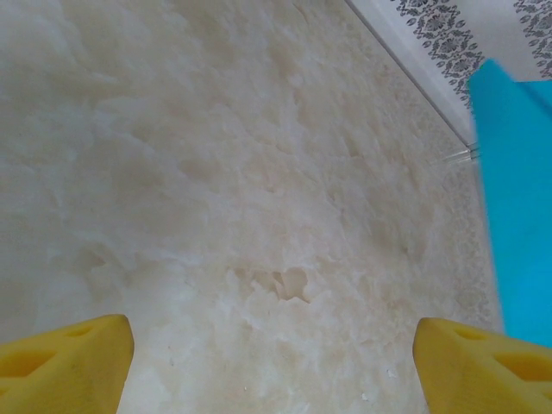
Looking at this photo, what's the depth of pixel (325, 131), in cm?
36.2 centimeters
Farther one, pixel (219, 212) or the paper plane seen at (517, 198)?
pixel (219, 212)
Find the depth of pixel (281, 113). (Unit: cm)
31.5 centimeters
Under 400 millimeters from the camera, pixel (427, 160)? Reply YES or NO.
NO
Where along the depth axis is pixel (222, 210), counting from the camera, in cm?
23.9 centimeters
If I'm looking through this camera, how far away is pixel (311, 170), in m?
0.326 meters
